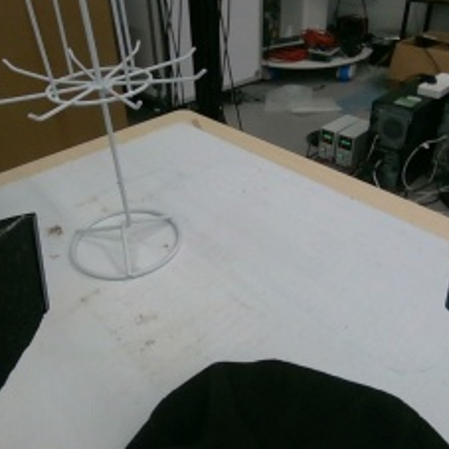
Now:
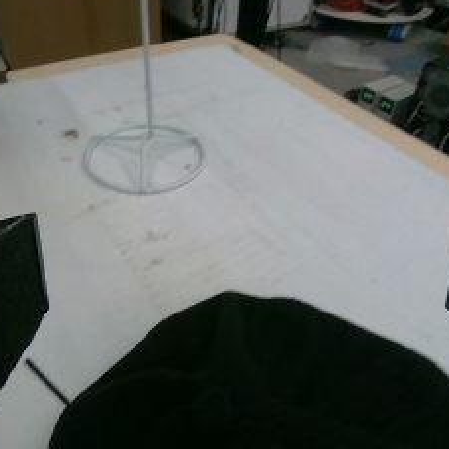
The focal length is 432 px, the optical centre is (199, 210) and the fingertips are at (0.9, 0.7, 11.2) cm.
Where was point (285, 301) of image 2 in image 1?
[269, 362]
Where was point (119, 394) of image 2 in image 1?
out of view
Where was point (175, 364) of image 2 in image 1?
[177, 441]
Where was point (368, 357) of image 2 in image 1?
[344, 402]
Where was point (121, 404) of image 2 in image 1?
out of view
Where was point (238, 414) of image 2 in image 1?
out of view
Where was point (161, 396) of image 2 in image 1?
out of view
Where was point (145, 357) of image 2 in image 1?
[151, 437]
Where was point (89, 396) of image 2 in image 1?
out of view
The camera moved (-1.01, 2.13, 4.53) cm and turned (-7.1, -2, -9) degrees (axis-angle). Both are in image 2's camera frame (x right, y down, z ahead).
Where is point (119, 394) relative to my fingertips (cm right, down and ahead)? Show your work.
In image 1: out of view, so can't triangulate
Depth ≈ 22.6 cm
Right of the camera = (x - centre x) × depth / focal length = (119 - 199) × 22.6 / 432 = -4.2 cm
Down from the camera = (y - centre y) × depth / focal length = (394 - 210) × 22.6 / 432 = 9.6 cm
Offset = (right, down, depth) - fingertips = (-4.2, 9.6, 22.6) - (0.9, 0.7, 11.2) = (-5.1, 8.9, 11.4) cm
Between the fingers? no
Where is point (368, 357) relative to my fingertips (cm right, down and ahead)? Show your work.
In image 1: (344, 402)
Lens distortion: small
Corrected for the turn = (344, 402) rotated by (7.1, 2, 9) degrees = (327, 363)
Shift in x = 327 - 368 = -41 px
Pixels from centre = 327 - 199 = 128 px
Depth = (focal length × move right - pixels from centre × move ahead) / shift = (432 × (-1.01) - 128 × 4.53) / (-41) = (-436.32 - 579.84) / (-41) = -1016.16 / (-41) = 24.8 cm
Right of the camera = (x - centre x) × depth / focal length = (368 - 199) × 24.8 / 432 = 9.7 cm
Down from the camera = (y - centre y) × depth / focal length = (357 - 210) × 24.8 / 432 = 8.4 cm
Offset = (right, down, depth) - fingertips = (9.7, 8.4, 24.8) - (0.9, 0.7, 11.2) = (8.8, 7.7, 13.6) cm
Between the fingers? no
